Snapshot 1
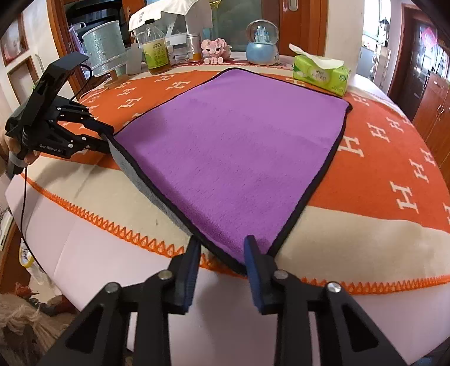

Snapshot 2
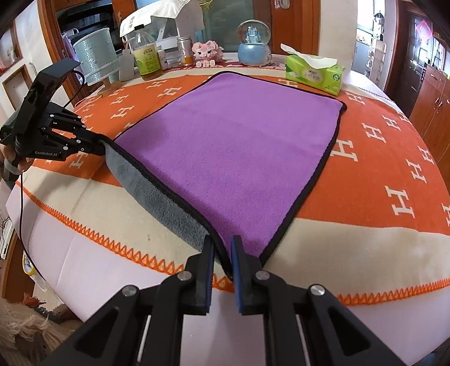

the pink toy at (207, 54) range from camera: 0.457m
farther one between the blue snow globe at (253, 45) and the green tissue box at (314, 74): the blue snow globe
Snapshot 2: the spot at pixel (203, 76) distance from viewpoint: 0.411m
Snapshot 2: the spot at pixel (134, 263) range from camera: 0.144m
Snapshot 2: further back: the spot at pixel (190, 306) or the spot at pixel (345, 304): the spot at pixel (345, 304)
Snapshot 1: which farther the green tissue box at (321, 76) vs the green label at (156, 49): the green label
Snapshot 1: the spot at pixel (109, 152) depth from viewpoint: 0.227m
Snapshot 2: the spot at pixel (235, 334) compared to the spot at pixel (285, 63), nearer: the spot at pixel (235, 334)
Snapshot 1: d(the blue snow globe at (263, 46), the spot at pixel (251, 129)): 0.377m
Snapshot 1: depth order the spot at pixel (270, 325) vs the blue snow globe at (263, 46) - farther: the blue snow globe at (263, 46)
